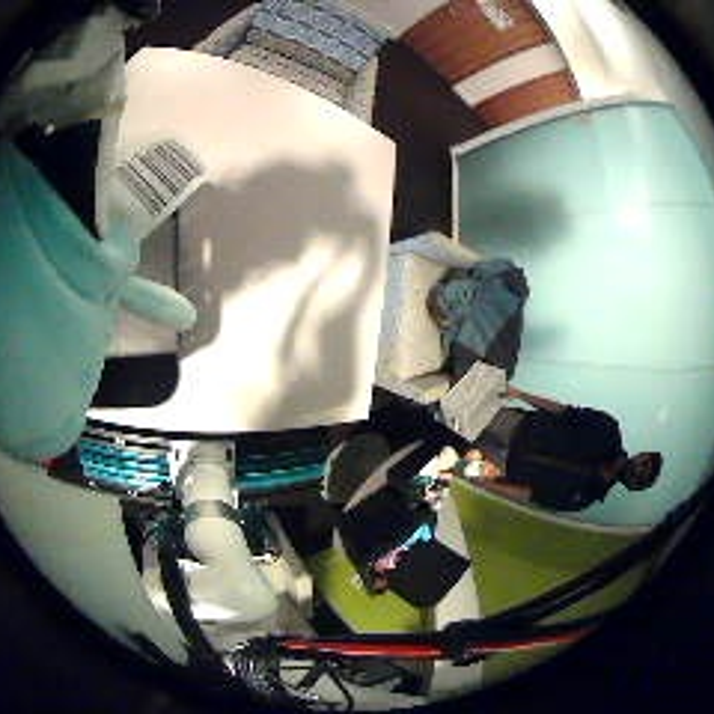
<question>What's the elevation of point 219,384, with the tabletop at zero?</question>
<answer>0 cm.</answer>
